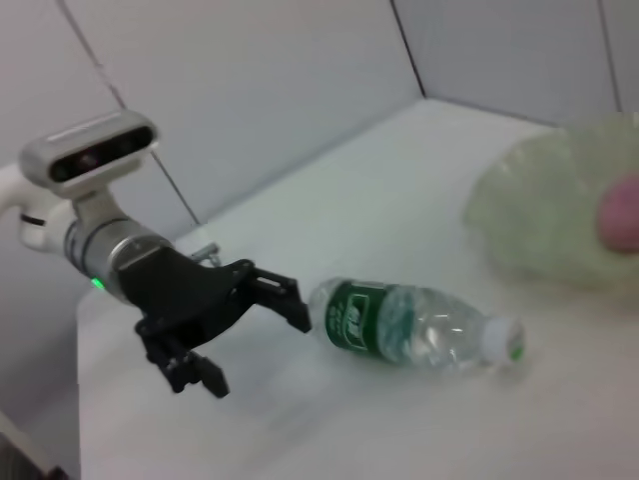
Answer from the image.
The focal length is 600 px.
the bottle at <408, 324> observed depth: 443 mm.
distance from camera to point <319, 169>: 891 mm.
extra depth of point <531, 248> over point <492, 448>: 107 mm.
camera range to point <409, 296>: 453 mm.
